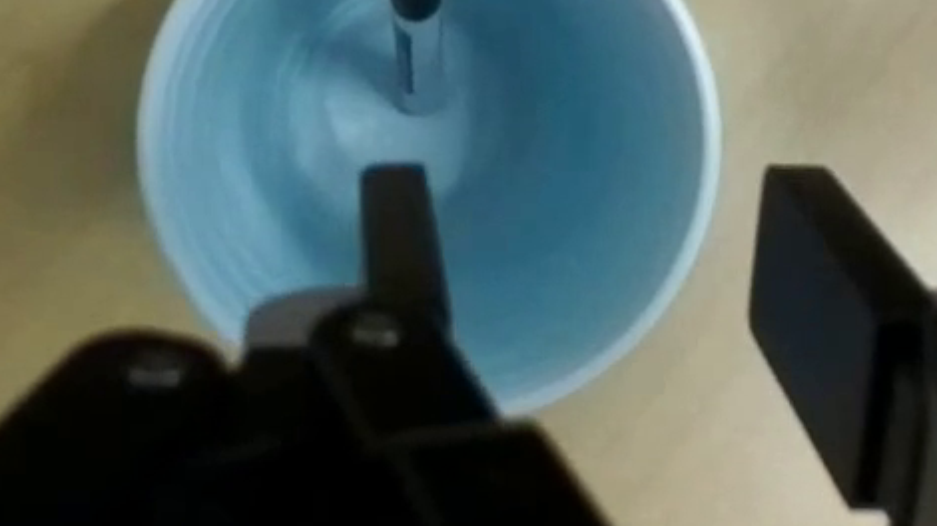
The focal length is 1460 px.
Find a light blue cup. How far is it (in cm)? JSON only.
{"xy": [565, 148], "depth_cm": 32.4}
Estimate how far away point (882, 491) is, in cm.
13.6
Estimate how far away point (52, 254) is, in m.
0.369
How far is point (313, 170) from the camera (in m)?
0.357
